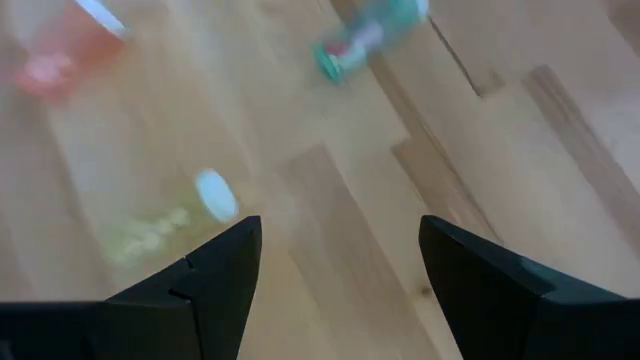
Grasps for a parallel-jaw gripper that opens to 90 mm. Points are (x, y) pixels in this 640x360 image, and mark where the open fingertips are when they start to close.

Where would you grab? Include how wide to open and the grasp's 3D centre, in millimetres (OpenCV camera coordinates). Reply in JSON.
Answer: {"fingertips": [[195, 217], [250, 181]], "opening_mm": 35, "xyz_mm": [-51, 12, 174]}

